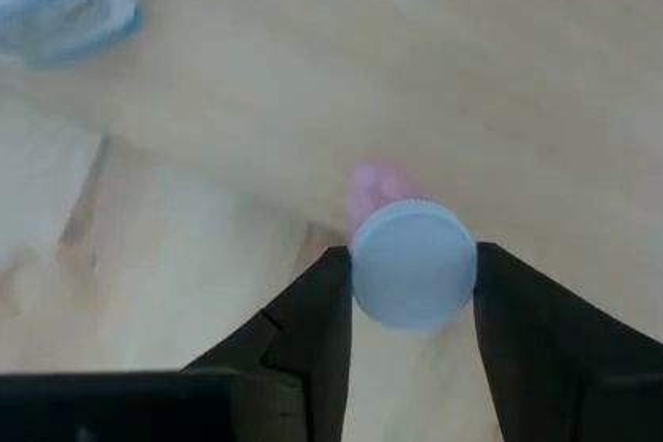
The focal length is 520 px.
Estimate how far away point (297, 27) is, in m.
0.19
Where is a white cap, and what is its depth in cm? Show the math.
Location: (413, 244)
Opposite edges: (413, 200), (413, 327)
Apparent size = 327 − 200 = 127 px
True size ≈ 2.6 cm
Distance from the camera = focal length × true size / apparent size = 520 × 2.6 / 127 = 10.6 cm
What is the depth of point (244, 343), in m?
0.07
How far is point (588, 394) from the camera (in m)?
0.06
